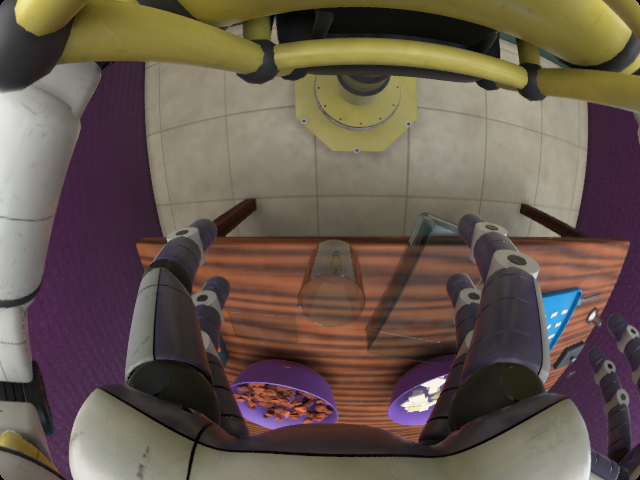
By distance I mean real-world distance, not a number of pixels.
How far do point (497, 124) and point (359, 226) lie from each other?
38.01 inches

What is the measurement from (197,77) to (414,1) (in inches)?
51.64

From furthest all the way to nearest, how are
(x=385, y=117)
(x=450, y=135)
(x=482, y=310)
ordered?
(x=450, y=135), (x=385, y=117), (x=482, y=310)

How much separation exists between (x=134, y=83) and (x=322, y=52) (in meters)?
1.466

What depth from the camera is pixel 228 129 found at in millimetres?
1068

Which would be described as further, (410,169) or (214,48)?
(410,169)

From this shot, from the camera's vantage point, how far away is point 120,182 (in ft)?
3.093

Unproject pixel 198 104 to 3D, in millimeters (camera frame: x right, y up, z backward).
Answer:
(-646, 720, -1017)

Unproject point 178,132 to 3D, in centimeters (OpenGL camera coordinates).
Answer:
(-79.0, 60.0, -108.0)

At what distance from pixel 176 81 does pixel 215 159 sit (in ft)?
1.810

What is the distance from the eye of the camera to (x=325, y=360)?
22.83 inches

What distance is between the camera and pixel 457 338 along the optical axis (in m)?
0.140

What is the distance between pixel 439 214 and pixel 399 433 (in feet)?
3.601

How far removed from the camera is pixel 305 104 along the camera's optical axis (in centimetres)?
96.1

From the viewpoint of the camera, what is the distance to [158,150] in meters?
1.124

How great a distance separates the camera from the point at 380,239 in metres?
0.462

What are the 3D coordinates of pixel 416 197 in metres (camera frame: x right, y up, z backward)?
(0.487, 0.215, -1.130)

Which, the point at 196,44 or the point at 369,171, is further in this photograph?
the point at 369,171

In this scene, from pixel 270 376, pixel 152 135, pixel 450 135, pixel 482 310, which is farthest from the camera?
pixel 152 135

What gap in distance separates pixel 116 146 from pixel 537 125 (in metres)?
2.353

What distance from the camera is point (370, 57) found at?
190 millimetres

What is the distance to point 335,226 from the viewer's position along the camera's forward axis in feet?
4.025

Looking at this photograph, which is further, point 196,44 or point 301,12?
point 301,12
